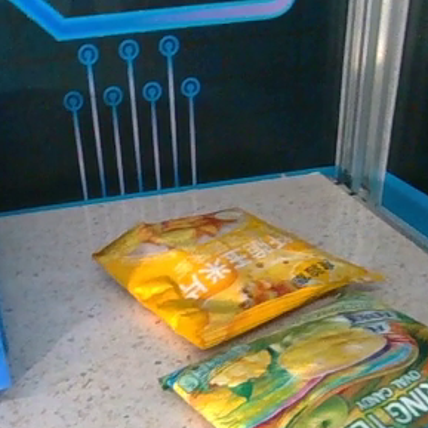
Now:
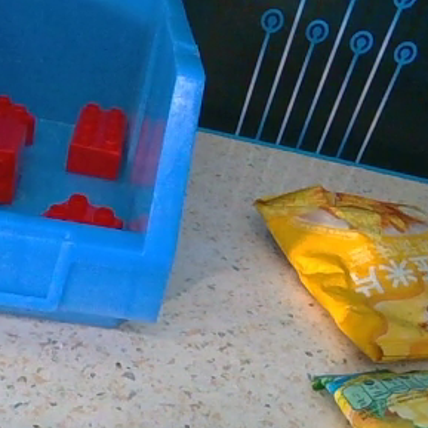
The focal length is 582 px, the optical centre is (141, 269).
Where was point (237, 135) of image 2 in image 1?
[86, 200]
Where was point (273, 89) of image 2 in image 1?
[99, 153]
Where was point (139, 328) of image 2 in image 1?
[13, 394]
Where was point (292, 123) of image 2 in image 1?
[127, 173]
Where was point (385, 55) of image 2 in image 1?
[176, 94]
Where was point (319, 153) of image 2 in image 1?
[160, 189]
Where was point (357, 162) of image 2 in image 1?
[194, 184]
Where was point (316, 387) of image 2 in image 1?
[164, 387]
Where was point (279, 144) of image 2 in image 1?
[124, 194]
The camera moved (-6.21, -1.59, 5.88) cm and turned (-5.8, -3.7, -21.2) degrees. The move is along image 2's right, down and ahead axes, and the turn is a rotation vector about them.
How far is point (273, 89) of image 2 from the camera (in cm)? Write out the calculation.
In image 1: (99, 153)
Lens distortion: small
Corrected for the turn = (99, 153) rotated by (5.8, 3.7, 21.2) degrees = (192, 91)
Parallax in x = 192 - 273 = -81 px
Pixels from centre = 192 - 141 = 51 px
Depth = (focal length × move right - pixels from centre × move ahead) / parallax = (582 × (-6.21) - 51 × 5.88) / (-81) = (-3614.22 - 299.88) / (-81) = -3914.1 / (-81) = 48.3 cm
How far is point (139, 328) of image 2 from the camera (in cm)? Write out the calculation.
In image 1: (13, 394)
Lens distortion: small
Corrected for the turn = (13, 394) rotated by (5.8, 3.7, 21.2) degrees = (28, 287)
Parallax in x = 28 - 139 = -111 px
Pixels from centre = 28 - 141 = -113 px
Depth = (focal length × move right - pixels from centre × move ahead) / parallax = (582 × (-6.21) - (-113) × 5.88) / (-111) = (-3614.22 - (-664.44)) / (-111) = -2949.78 / (-111) = 26.6 cm
